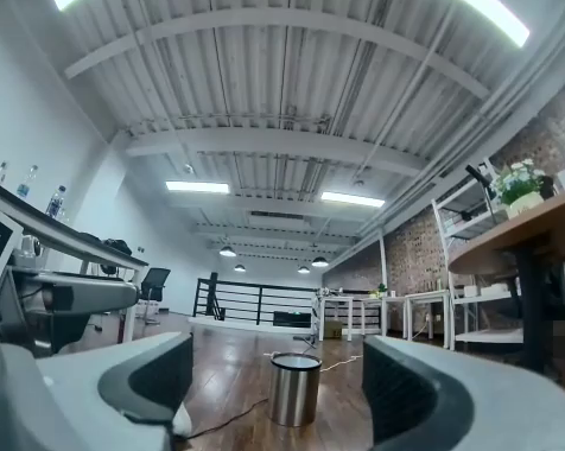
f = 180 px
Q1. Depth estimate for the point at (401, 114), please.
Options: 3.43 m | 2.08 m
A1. 2.08 m

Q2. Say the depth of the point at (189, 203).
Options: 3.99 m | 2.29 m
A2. 3.99 m

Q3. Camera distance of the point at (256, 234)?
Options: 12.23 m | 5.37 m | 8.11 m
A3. 5.37 m

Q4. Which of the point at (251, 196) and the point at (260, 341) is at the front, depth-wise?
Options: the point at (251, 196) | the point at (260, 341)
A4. the point at (260, 341)

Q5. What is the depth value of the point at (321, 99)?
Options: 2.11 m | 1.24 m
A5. 2.11 m

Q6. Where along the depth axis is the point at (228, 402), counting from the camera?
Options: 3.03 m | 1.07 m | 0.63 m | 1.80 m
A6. 0.63 m

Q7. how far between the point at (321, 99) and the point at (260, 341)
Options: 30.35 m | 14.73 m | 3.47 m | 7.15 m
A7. 3.47 m

